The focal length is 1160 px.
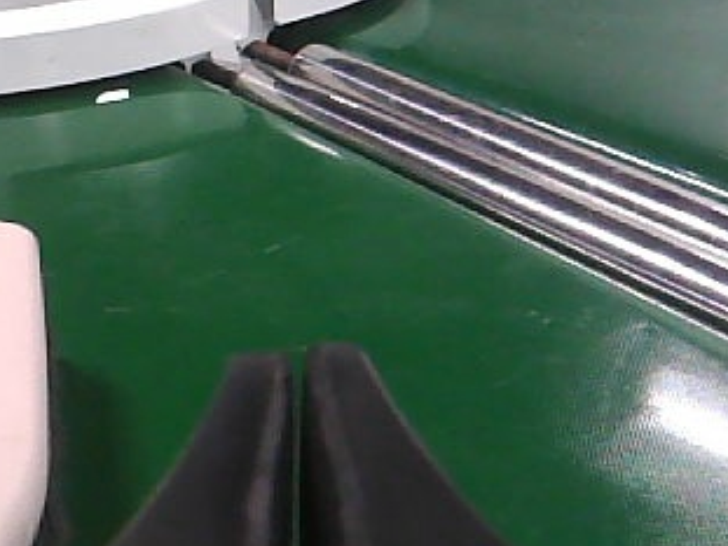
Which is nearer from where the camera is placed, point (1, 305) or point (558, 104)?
point (1, 305)

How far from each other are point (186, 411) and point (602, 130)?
29.2 cm

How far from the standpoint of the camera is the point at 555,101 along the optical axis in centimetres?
61.0

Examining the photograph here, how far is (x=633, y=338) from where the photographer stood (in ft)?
1.37

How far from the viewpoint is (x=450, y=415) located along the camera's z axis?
382 millimetres

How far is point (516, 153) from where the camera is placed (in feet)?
1.80

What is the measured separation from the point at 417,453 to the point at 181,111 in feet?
1.67

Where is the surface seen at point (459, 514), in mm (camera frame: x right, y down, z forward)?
(7, 17, 86)

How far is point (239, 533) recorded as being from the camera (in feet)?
0.28

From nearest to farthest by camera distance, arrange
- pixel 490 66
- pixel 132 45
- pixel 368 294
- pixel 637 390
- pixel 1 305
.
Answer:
pixel 1 305 < pixel 637 390 < pixel 368 294 < pixel 132 45 < pixel 490 66

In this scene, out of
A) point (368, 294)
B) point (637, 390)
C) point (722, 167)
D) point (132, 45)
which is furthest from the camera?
point (132, 45)

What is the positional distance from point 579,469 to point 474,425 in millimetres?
35

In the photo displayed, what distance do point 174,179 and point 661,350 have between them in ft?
0.75

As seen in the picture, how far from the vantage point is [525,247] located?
1.545ft

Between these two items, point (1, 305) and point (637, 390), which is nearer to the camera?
point (1, 305)

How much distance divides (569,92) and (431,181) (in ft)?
0.45

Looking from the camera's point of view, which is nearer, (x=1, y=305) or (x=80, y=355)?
(x=1, y=305)

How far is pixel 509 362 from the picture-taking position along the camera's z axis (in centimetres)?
40.6

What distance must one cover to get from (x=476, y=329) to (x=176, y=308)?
0.362 feet

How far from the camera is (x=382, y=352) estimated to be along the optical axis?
0.41 meters

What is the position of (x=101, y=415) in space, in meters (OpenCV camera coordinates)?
(-0.085, 0.046, 0.379)

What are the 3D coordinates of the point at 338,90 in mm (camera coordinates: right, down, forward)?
(-13, -98, 616)

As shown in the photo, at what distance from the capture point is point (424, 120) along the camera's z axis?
0.58 m
